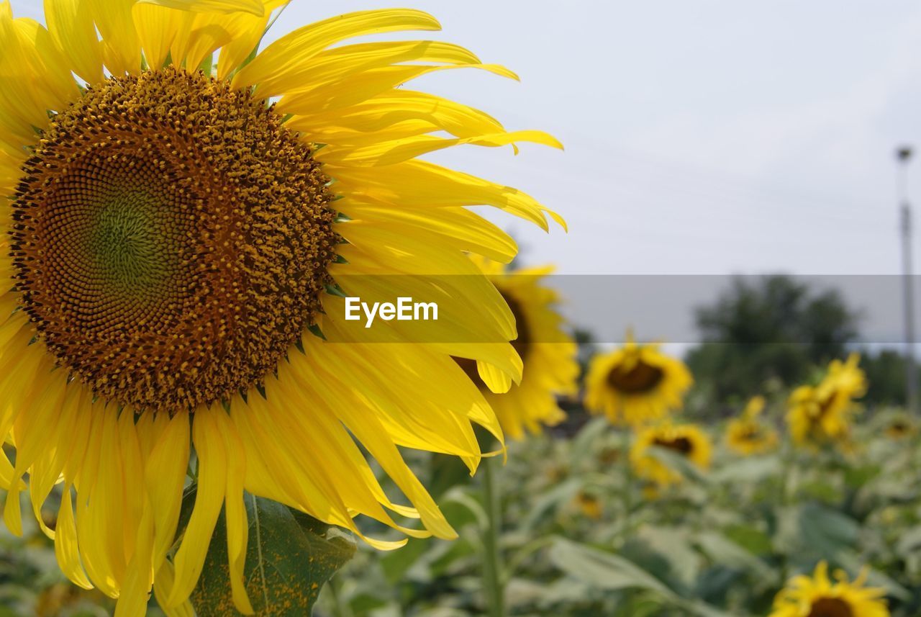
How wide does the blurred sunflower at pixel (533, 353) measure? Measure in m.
I'd put it at 0.22 metres.

